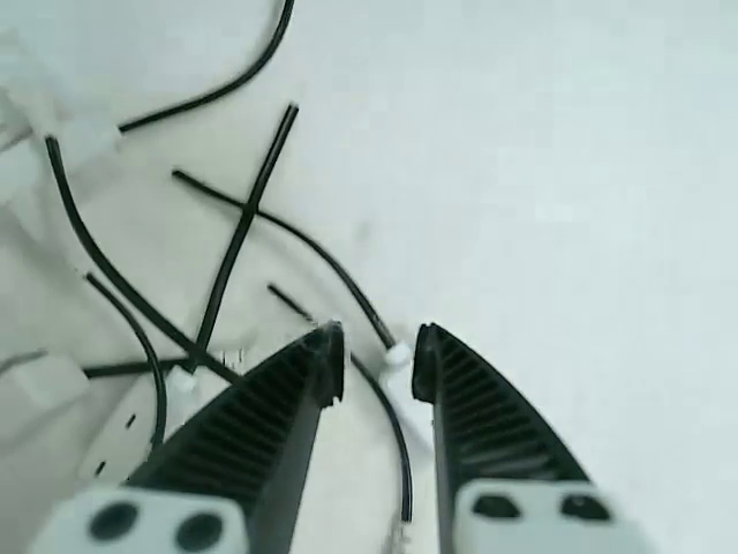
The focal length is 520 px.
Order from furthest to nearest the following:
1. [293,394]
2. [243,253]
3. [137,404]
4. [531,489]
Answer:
1. [243,253]
2. [137,404]
3. [293,394]
4. [531,489]

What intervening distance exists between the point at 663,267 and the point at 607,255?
0.03 metres

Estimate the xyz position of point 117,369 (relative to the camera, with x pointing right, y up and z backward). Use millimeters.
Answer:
(-113, -40, -224)

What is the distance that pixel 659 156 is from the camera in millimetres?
251

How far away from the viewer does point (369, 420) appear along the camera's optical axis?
0.758 ft

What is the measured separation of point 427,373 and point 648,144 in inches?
7.70

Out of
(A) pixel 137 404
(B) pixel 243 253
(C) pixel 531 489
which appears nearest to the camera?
(C) pixel 531 489

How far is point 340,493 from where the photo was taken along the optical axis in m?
0.23

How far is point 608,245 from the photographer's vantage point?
9.65 inches

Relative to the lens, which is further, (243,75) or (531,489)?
(243,75)

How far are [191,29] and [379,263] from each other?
140mm

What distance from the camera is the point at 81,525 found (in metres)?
0.07

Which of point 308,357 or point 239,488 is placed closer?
point 239,488

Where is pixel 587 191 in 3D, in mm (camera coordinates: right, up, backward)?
(98, 41, -247)

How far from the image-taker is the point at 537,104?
250 mm

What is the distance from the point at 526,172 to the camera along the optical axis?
24.6 centimetres

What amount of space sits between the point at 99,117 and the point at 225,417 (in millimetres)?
188

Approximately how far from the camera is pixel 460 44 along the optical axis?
250 mm

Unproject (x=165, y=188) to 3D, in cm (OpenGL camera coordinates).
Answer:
(-9.7, 4.0, -23.5)

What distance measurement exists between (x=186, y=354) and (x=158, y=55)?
0.451 feet

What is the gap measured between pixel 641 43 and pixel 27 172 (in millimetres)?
281

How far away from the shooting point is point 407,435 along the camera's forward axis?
0.23 m

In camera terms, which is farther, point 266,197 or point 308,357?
point 266,197
